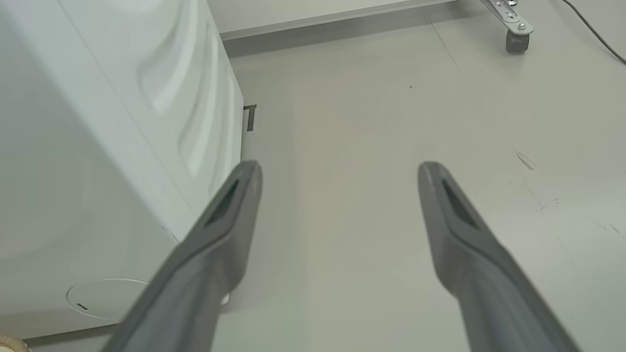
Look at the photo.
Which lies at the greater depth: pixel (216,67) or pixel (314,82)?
Pixel (314,82) lies farther out.
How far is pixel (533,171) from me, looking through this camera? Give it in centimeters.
60.7 cm or so.
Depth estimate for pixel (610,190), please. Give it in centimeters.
Looks like 56.1 cm.
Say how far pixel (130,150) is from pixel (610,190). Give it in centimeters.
Roughly 62.2 cm.
